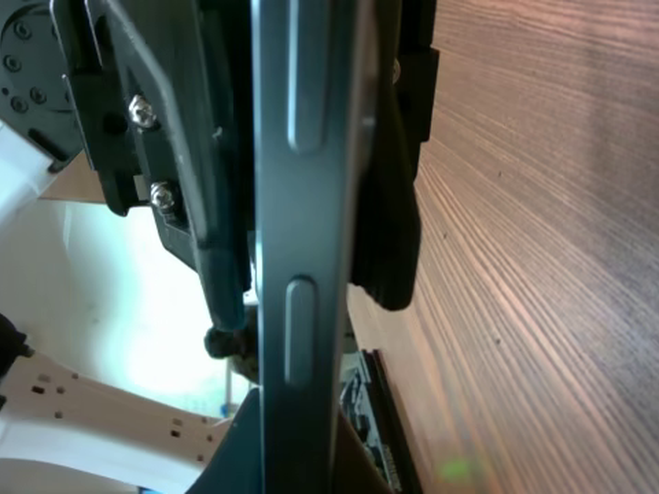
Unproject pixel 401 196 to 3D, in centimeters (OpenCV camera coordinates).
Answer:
(0.9, -0.7, 6.0)

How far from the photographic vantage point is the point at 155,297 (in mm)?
3362

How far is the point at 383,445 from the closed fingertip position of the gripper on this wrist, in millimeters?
369

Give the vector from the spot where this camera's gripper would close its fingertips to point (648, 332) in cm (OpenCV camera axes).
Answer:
(13.4, 0.0, 9.2)

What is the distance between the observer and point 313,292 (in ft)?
0.186

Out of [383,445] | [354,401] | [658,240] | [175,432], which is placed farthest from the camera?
[354,401]

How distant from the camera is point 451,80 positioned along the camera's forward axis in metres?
0.360

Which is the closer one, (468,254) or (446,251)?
(468,254)

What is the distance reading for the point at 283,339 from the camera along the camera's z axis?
0.192 ft

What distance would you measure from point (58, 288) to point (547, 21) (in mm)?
3740

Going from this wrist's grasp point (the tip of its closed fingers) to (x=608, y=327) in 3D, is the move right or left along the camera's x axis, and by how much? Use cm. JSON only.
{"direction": "right", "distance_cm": 13.1}

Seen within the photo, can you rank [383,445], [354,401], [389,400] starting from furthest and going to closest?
[354,401] → [389,400] → [383,445]

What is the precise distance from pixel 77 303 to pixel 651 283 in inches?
147.36

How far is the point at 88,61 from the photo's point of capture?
0.370 feet

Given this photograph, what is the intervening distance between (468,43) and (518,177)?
0.414 ft

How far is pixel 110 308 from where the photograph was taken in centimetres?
331.7

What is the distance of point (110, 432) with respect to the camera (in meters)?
0.306

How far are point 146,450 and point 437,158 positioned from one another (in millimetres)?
324

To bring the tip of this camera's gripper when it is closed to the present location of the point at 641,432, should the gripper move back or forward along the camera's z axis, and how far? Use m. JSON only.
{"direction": "forward", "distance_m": 0.094}

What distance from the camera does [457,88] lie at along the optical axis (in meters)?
0.350

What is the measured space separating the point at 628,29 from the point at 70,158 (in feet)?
0.810

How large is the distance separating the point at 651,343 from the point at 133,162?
0.667 ft

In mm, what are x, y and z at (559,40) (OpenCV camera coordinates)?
(120, -108, 241)

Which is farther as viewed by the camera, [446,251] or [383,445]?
[383,445]

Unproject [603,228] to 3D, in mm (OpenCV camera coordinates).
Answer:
(123, -8, 209)

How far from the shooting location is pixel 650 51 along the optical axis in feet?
0.620

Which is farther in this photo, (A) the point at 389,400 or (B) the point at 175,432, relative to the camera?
(A) the point at 389,400
